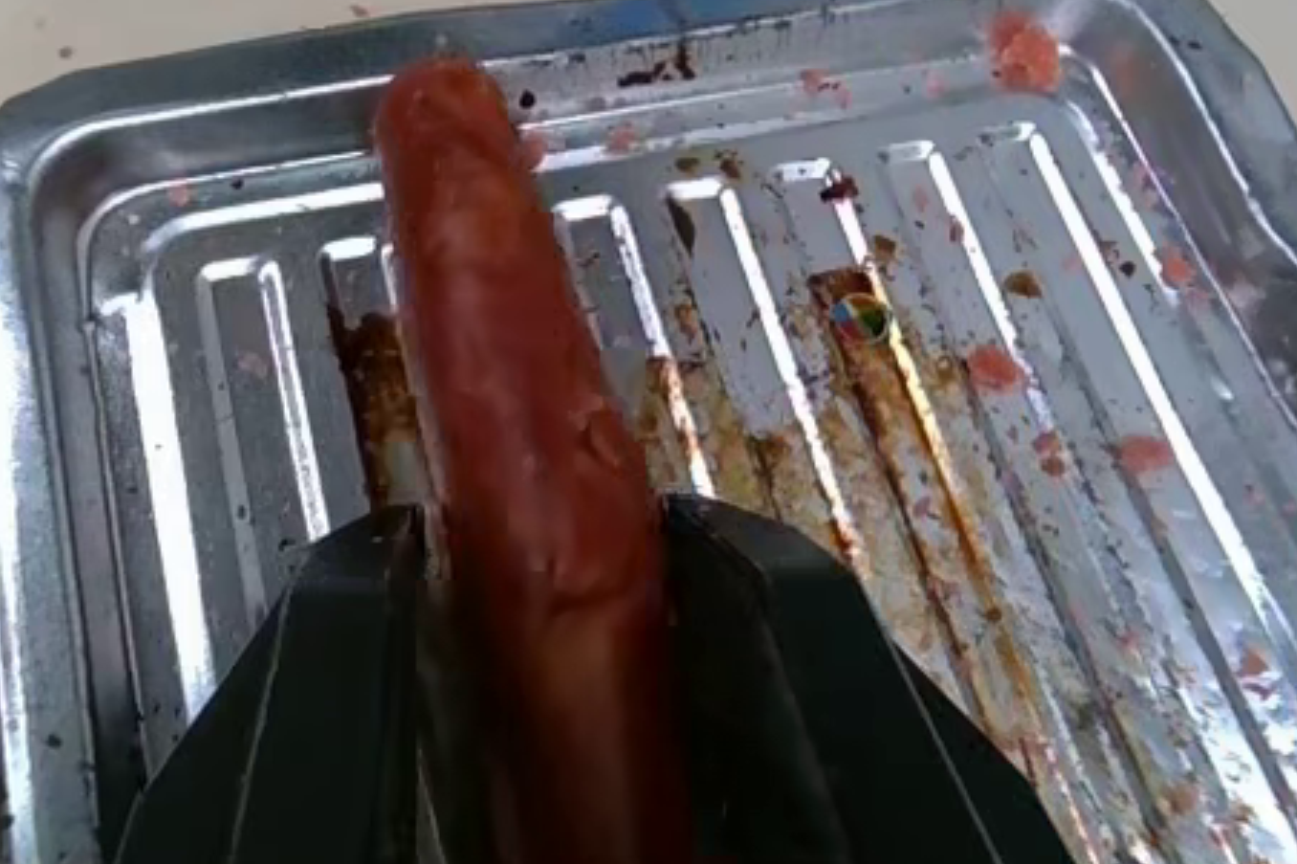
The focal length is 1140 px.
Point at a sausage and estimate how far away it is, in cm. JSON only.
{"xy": [549, 515], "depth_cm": 8.6}
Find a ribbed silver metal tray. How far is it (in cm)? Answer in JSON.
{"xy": [1111, 472], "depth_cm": 11.3}
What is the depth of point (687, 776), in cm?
8.4
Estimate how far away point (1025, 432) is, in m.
0.115
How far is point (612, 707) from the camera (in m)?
0.082
